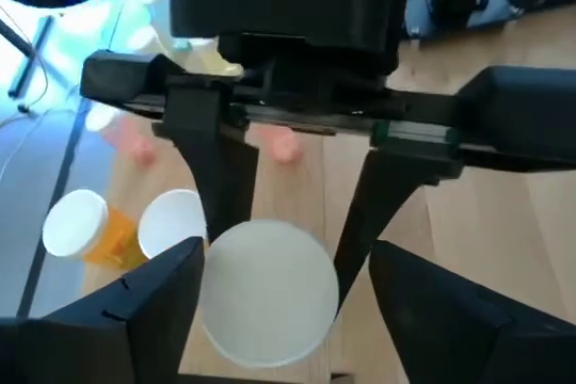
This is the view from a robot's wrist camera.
Horizontally, the white cap near <75, 224> is offset from the gripper to the left.
Looking down the gripper's axis, the fingertips are behind the white cap near <75, 224> by 114 millimeters.
